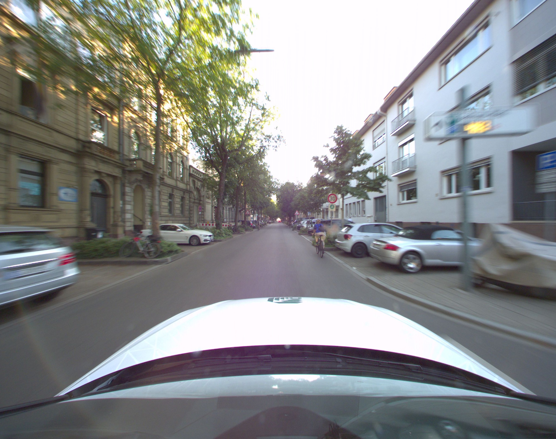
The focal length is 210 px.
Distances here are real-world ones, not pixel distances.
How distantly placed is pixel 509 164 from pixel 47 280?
14.2 m

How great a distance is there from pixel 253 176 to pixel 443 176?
18.3 metres

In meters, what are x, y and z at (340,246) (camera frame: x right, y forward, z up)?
(2.54, 9.03, -1.22)

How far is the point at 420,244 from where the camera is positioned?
606cm

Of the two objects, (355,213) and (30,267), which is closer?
(30,267)

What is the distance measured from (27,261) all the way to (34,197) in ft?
32.7

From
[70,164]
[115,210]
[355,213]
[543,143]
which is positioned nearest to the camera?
[543,143]

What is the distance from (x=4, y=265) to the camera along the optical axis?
10.3 feet

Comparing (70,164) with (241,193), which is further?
(241,193)

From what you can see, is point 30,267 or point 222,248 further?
point 222,248

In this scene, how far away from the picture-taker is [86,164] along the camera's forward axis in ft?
37.1

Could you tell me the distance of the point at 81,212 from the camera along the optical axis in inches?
444

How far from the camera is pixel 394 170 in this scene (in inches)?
615

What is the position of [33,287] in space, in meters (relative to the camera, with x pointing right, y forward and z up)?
(-4.07, 3.41, -1.13)

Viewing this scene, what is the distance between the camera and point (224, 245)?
43.6ft

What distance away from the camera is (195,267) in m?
7.02

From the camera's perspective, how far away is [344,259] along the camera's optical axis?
843cm

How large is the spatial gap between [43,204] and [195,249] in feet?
23.9

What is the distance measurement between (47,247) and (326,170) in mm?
10968

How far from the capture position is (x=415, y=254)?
19.7ft

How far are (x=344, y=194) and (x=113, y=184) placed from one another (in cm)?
1441

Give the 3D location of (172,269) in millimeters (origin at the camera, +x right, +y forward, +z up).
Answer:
(-3599, 6837, -1663)

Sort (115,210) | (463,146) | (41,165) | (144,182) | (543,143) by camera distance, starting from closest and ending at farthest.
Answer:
(463,146) → (543,143) → (41,165) → (115,210) → (144,182)
